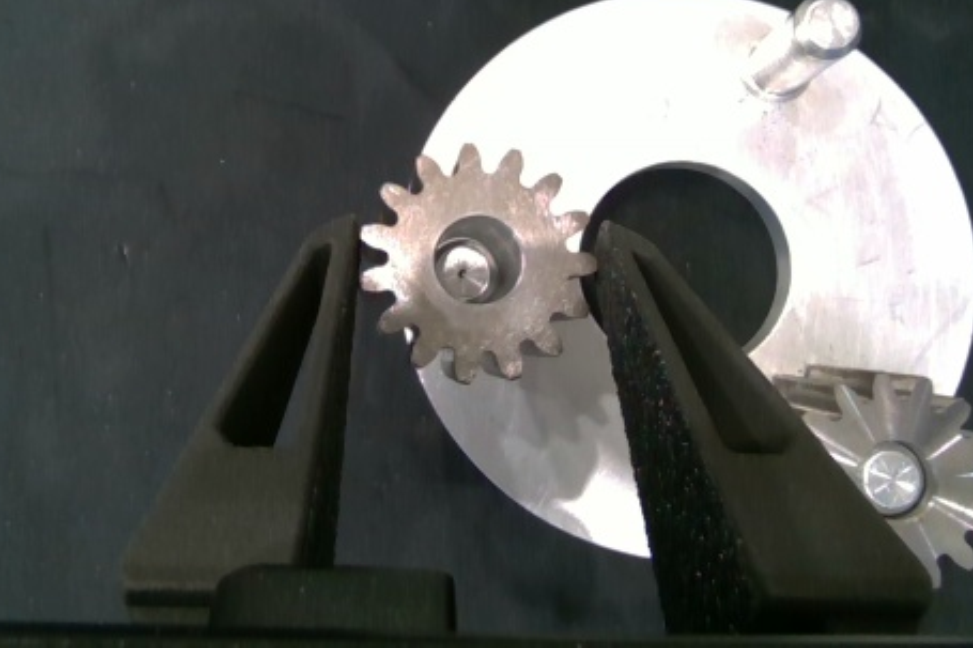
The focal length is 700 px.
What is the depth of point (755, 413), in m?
0.083
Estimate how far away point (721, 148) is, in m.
0.169
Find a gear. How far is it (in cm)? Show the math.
Pixel: (484, 270)
Opposite edges: (477, 152), (477, 371)
Span in pixels = 371 - 152 = 219 px
Physical span: about 3.6 cm
Distance = focal length * physical span / span in pixels = 700 * 3.6 / 219 = 11.5 cm
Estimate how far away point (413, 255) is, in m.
0.113
